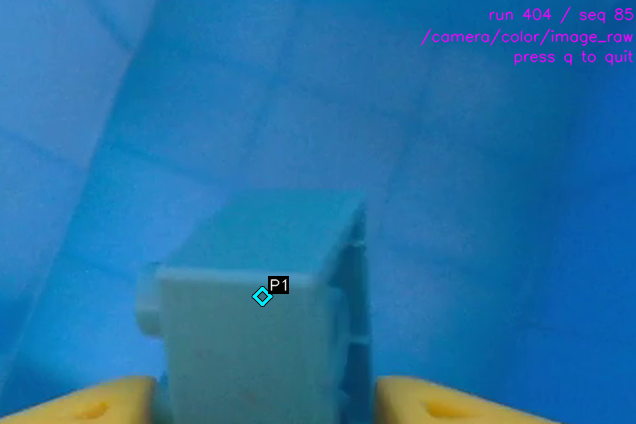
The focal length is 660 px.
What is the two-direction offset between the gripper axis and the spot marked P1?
1 millimeter left; 29 millimeters up
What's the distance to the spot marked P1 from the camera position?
70 millimeters
